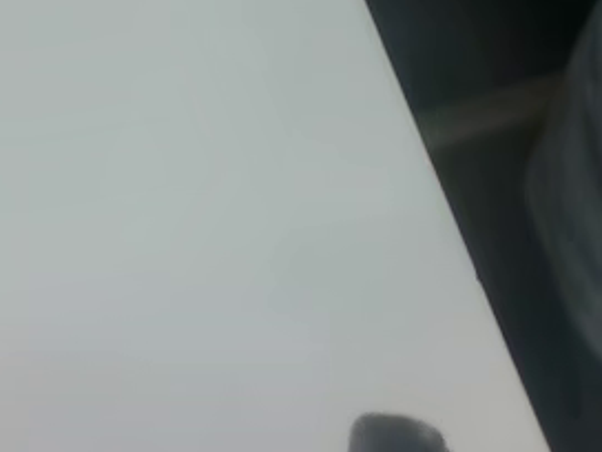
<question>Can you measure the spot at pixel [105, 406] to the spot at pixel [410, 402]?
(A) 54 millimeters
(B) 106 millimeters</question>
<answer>(B)</answer>
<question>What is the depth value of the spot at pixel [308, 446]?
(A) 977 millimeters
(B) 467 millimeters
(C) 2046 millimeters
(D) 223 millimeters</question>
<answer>(B)</answer>
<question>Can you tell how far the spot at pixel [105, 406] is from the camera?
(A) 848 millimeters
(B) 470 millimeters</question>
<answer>(B)</answer>
